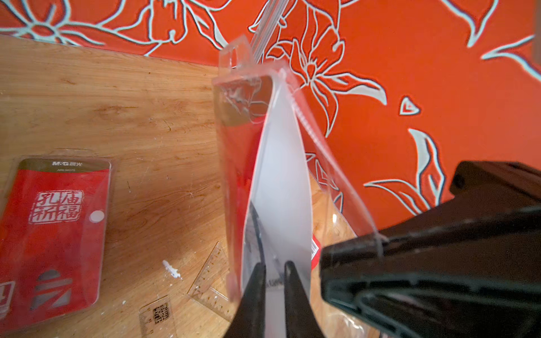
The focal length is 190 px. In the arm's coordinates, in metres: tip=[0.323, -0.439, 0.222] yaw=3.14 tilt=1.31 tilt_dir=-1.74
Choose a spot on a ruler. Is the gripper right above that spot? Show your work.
Ruler: at (156, 322)
Spot straight below the gripper: (181, 325)
Offset right in the picture ≈ -0.027 m
Offset up in the picture ≈ 0.001 m
Picture right, in the arm's axes = (cos(yaw), sin(yaw)) = (cos(3.14), sin(3.14)) = (-1.000, 0.002)
Picture up, in the arm's axes = (-sin(yaw), cos(yaw)) = (-0.002, -1.000)
Move = offset right * picture right + offset up * picture up = -0.027 * (-1.000, 0.002) + 0.001 * (-0.002, -1.000) = (0.027, -0.001) m
Goal = tip + move = (0.323, -0.439) + (0.027, -0.001) = (0.350, -0.440) m
Length of the move = sqrt(0.027^2 + (-0.001)^2) = 0.027 m
Lined up (within 0.02 m)? 0.027 >= 0.02, so no
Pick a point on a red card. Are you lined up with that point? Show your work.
Red card: at (53, 221)
Spot straight below the gripper: (181, 325)
Offset right in the picture ≈ -0.157 m
Offset up in the picture ≈ 0.070 m
Picture right, in the arm's axes = (cos(yaw), sin(yaw)) = (cos(3.14), sin(3.14)) = (-1.000, 0.002)
Picture up, in the arm's axes = (-sin(yaw), cos(yaw)) = (-0.002, -1.000)
Move = offset right * picture right + offset up * picture up = -0.157 * (-1.000, 0.002) + 0.070 * (-0.002, -1.000) = (0.157, -0.070) m
Goal = tip + move = (0.323, -0.439) + (0.157, -0.070) = (0.480, -0.509) m
Length of the move = sqrt(0.157^2 + (-0.070)^2) = 0.172 m
Lined up (within 0.02 m)? 0.172 >= 0.02, so no
